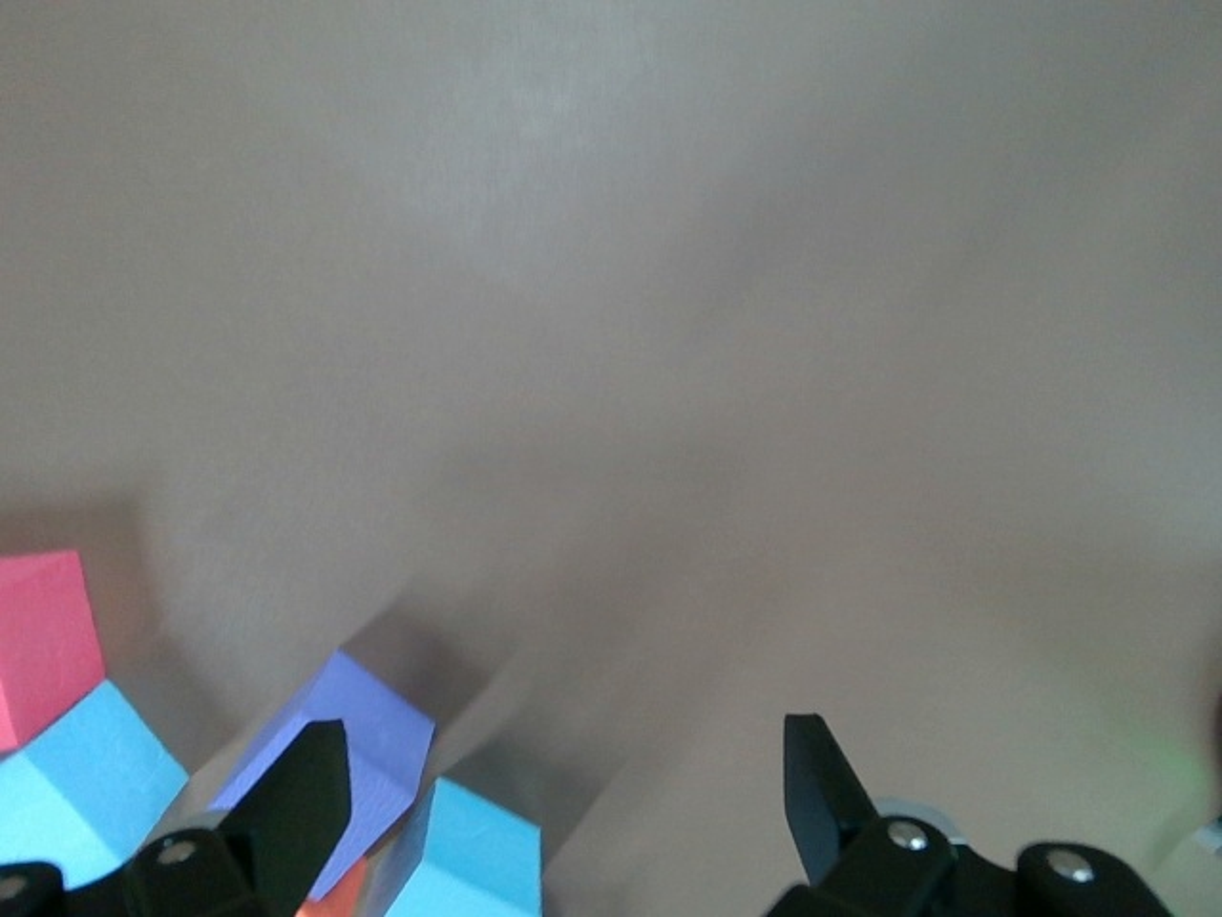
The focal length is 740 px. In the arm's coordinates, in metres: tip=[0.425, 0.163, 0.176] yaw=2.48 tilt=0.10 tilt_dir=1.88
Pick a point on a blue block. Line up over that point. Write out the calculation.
Blue block: pixel (464, 858)
Where the gripper would land: (556, 524)
Gap right in the picture ≈ -0.044 m
Gap up in the picture ≈ -0.138 m
Picture right, in the arm's axes = (cos(yaw), sin(yaw)) = (cos(2.48), sin(2.48)) = (-0.789, 0.614)
Picture up, in the arm's axes = (-sin(yaw), cos(yaw)) = (-0.614, -0.789)
Move = gap right × picture right + gap up × picture up = -0.044 × (-0.789, 0.614) + (-0.138) × (-0.614, -0.789) = (0.119, 0.082) m
Goal = tip + move = (0.425, 0.163) + (0.119, 0.082) = (0.544, 0.245) m
Distance to move = √(0.119² + 0.082²) = 0.145 m
Already lined up (within 0.02 m)? 0.145 ≥ 0.02, so no
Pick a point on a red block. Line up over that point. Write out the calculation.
Red block: pixel (52, 667)
Where the gripper would land: (556, 524)
Gap right in the picture ≈ -0.211 m
Gap up in the picture ≈ -0.046 m
Picture right, in the arm's axes = (cos(yaw), sin(yaw)) = (cos(2.48), sin(2.48)) = (-0.789, 0.614)
Picture up, in the arm's axes = (-sin(yaw), cos(yaw)) = (-0.614, -0.789)
Move = gap right × picture right + gap up × picture up = -0.211 × (-0.789, 0.614) + (-0.046) × (-0.614, -0.789) = (0.195, -0.093) m
Goal = tip + move = (0.425, 0.163) + (0.195, -0.093) = (0.620, 0.070) m
Distance to move = √(0.195² + (-0.093)²) = 0.216 m
Already lined up (within 0.02 m)? 0.216 ≥ 0.02, so no
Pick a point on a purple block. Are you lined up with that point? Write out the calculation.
Purple block: pixel (388, 730)
Where the gripper would land: (556, 524)
Gap right in the picture ≈ -0.076 m
Gap up in the picture ≈ -0.082 m
Picture right, in the arm's axes = (cos(yaw), sin(yaw)) = (cos(2.48), sin(2.48)) = (-0.789, 0.614)
Picture up, in the arm's axes = (-sin(yaw), cos(yaw)) = (-0.614, -0.789)
Move = gap right × picture right + gap up × picture up = -0.076 × (-0.789, 0.614) + (-0.082) × (-0.614, -0.789) = (0.110, 0.018) m
Goal = tip + move = (0.425, 0.163) + (0.110, 0.018) = (0.535, 0.181) m
Distance to move = √(0.110² + 0.018²) = 0.111 m
Lined up (within 0.02 m)? 0.111 ≥ 0.02, so no
